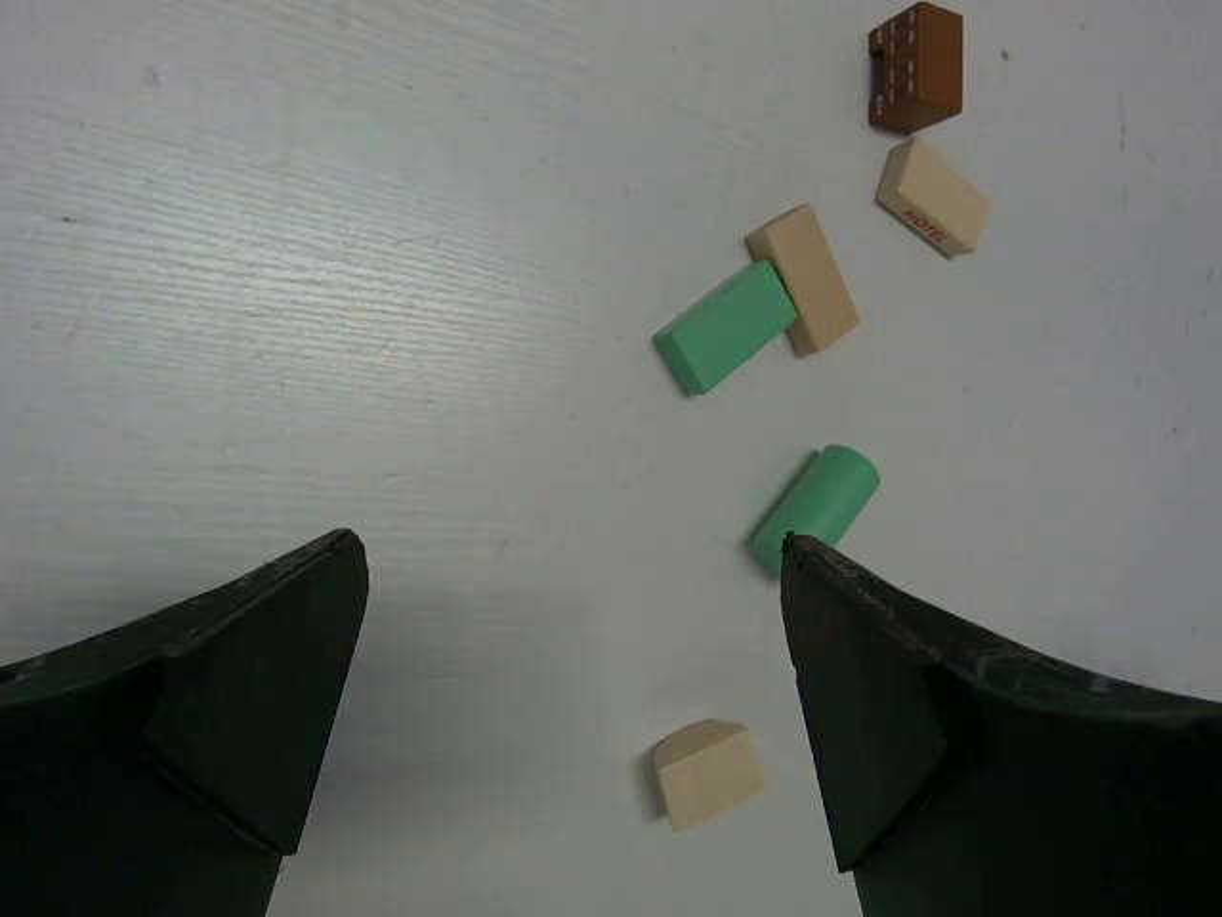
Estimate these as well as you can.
Q1. In pixel coordinates where y counts downward from the top row, which of the brown block near [913, 46] or the light tan block near [791, 239] has the larger y value?
A1. The light tan block.

Q2. If this photo were mirrored top-to-bottom, would the brown block near [913, 46] appear on the right or left of the small tan block near [707, 763]?
A2. Right.

Q3. Suppose the frame gets spun around a half turn. Would the brown block near [913, 46] then be to the right or left of the small tan block near [707, 763]?
A3. Left.

Q4. Turn the image a quarter turn counterclockwise. Which of the light tan block near [791, 239] or the brown block near [913, 46] would then be further left?
A4. The brown block.

